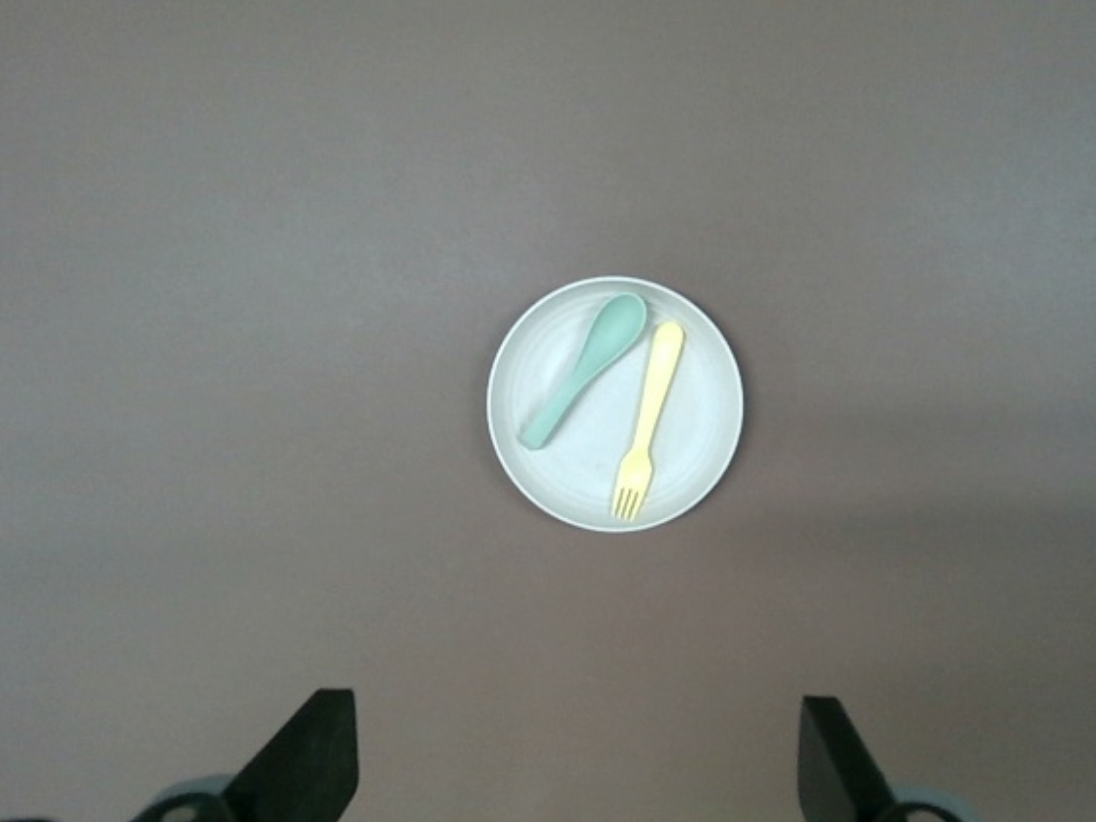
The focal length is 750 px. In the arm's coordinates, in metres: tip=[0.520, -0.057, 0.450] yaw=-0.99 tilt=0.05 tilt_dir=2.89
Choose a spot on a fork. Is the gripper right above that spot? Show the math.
Fork: pixel (635, 470)
Spot straight below the gripper: (635, 464)
Offset right in the image ≈ 0.000 m
Offset up in the image ≈ -0.005 m
Image right, in the arm's axes = (cos(yaw), sin(yaw)) = (cos(-0.99), sin(-0.99)) = (0.549, -0.836)
Image up, in the arm's axes = (-sin(yaw), cos(yaw)) = (0.836, 0.549)
Move = offset right · image right + offset up · image up = 0.000 · (0.549, -0.836) + (-0.005) · (0.836, 0.549) = (-0.004, -0.003) m
New position = tip + move = (0.520, -0.057) + (-0.004, -0.003) = (0.516, -0.060) m
Length of the move = √((-0.004)² + (-0.003)²) = 0.005 m
Lined up (within 0.02 m)? 0.005 < 0.02, so yes
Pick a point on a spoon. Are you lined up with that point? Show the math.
Spoon: pixel (617, 324)
Spot straight below the gripper: (635, 464)
Offset right in the image ≈ -0.010 m
Offset up in the image ≈ 0.110 m
Image right, in the arm's axes = (cos(yaw), sin(yaw)) = (cos(-0.99), sin(-0.99)) = (0.549, -0.836)
Image up, in the arm's axes = (-sin(yaw), cos(yaw)) = (0.836, 0.549)
Move = offset right · image right + offset up · image up = -0.010 · (0.549, -0.836) + 0.110 · (0.836, 0.549) = (0.086, 0.069) m
New position = tip + move = (0.520, -0.057) + (0.086, 0.069) = (0.606, 0.012) m
Length of the move = √(0.086² + 0.069²) = 0.110 m
Lined up (within 0.02 m)? 0.110 ≥ 0.02, so no
